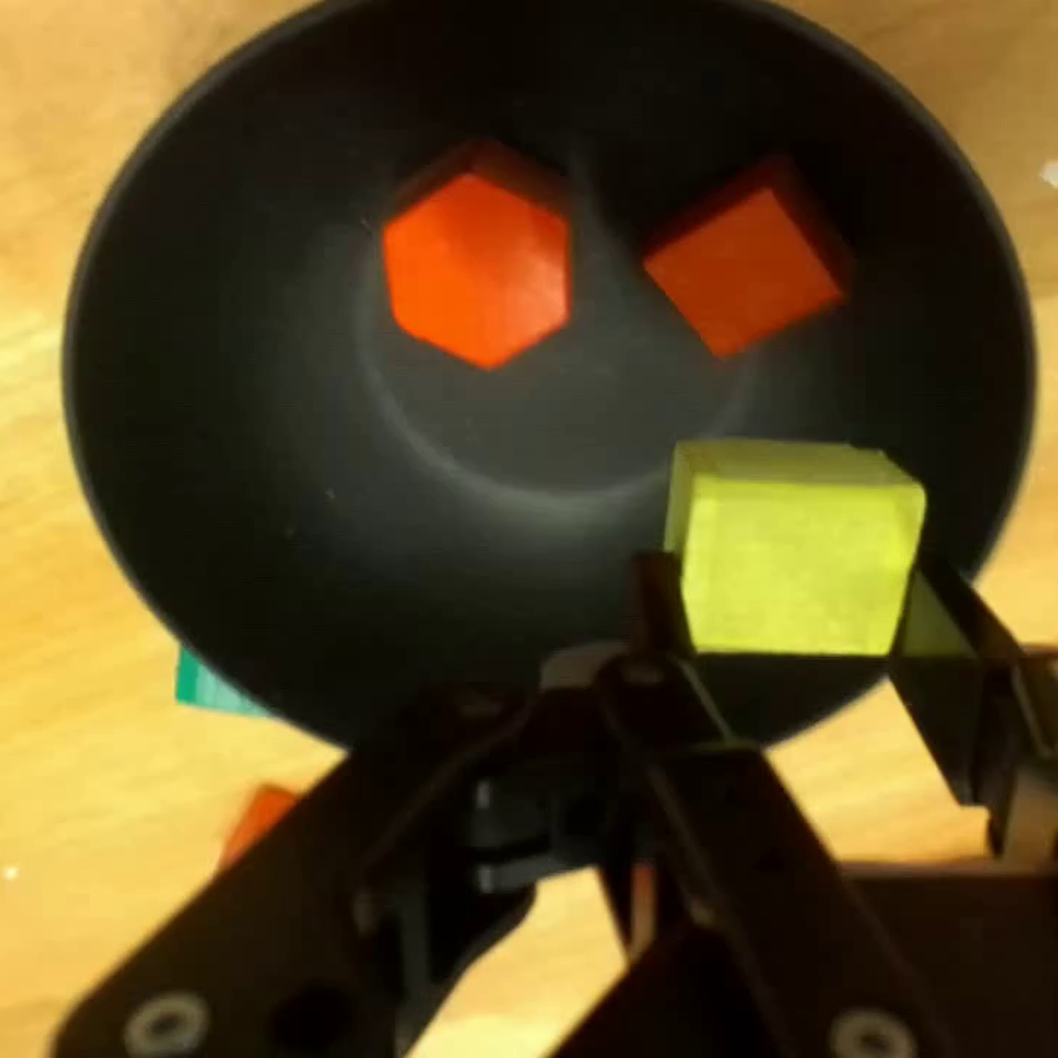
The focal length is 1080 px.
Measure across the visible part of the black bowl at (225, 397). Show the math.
Physical span ≈ 15.9 cm
Edges: (72, 442), (988, 198)
Span in the image = sqrt((988 - 72)^2 + (442 - 198)^2) = 948 px
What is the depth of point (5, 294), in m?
0.24
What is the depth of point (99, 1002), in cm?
7.9
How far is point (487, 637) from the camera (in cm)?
26.4
